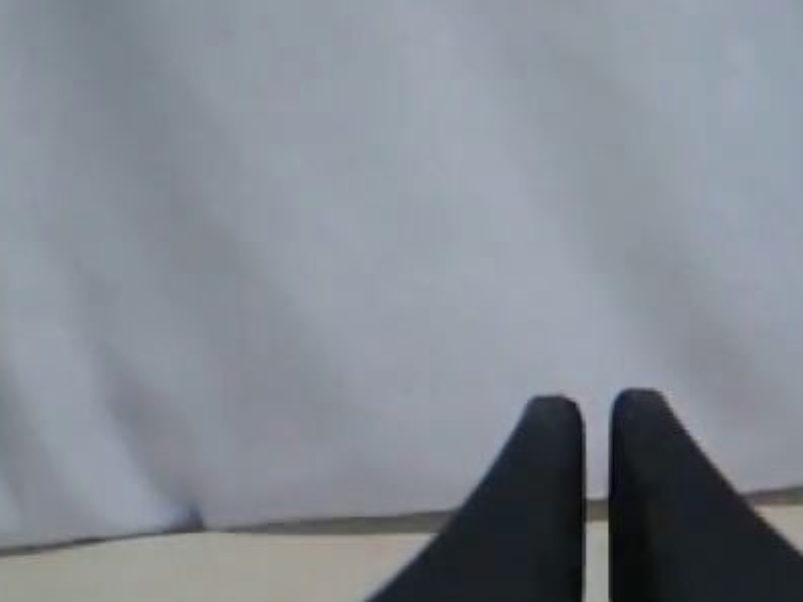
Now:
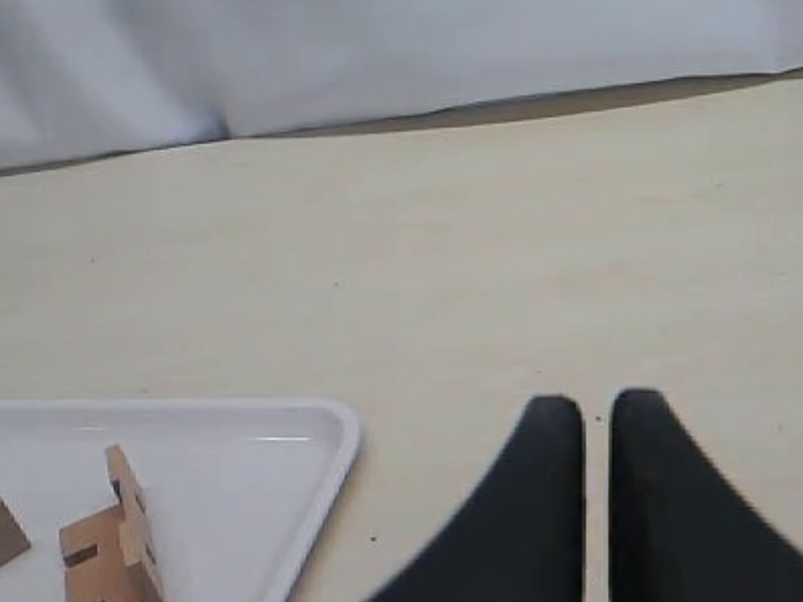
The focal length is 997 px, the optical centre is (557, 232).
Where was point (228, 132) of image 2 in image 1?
[201, 524]
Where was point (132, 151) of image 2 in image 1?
[105, 538]
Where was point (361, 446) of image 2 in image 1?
out of view
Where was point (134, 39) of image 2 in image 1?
[126, 436]
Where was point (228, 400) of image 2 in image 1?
out of view
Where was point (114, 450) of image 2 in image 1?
out of view
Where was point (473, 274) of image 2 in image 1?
out of view
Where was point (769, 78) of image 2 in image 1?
hidden
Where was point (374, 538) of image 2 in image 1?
out of view
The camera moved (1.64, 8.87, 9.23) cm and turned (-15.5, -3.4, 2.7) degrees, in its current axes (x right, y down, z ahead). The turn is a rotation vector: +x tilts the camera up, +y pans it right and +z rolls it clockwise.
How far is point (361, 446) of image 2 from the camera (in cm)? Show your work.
Match in image 1: out of view, so can't triangulate
Depth by eye ~ 43.1 cm
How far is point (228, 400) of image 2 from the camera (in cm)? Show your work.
Match in image 1: out of view, so can't triangulate
Depth by eye ~ 46.1 cm
